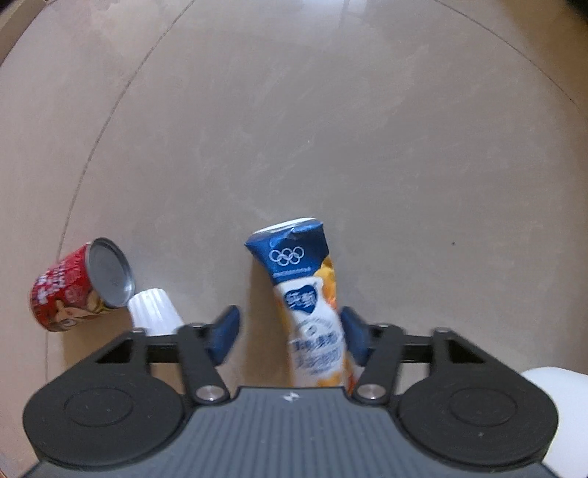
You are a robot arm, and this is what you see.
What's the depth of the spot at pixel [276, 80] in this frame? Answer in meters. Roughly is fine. 0.20
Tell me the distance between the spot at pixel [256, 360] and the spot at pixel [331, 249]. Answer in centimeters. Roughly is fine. 9
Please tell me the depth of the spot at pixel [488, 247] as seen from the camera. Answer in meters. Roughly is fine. 0.17
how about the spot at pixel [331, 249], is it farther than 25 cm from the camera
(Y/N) N
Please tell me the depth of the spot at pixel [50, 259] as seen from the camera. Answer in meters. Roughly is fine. 0.19
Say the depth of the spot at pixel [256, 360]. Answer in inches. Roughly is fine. 7
